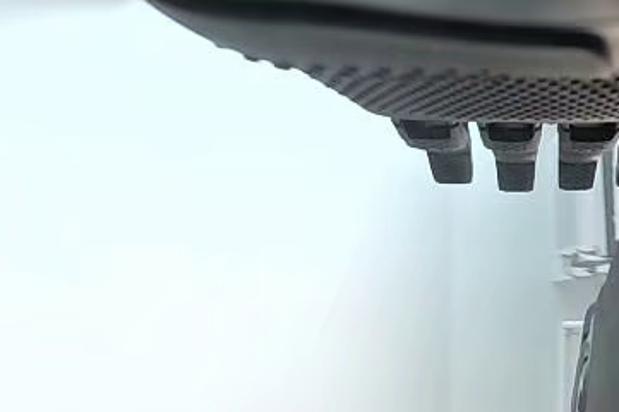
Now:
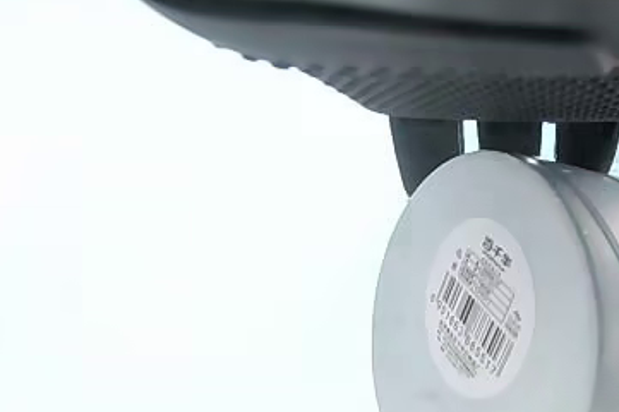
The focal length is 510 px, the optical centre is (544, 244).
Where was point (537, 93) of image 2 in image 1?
on the gripper
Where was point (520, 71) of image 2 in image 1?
on the gripper
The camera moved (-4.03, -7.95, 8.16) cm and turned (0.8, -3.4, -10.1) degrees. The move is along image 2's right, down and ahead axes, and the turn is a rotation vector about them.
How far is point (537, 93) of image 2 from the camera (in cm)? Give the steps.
Match in image 1: it moves with the camera, so can't triangulate
Estimated depth ≈ 8.0 cm
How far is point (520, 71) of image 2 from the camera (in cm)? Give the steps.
Match in image 1: it moves with the camera, so can't triangulate
Estimated depth ≈ 6.2 cm
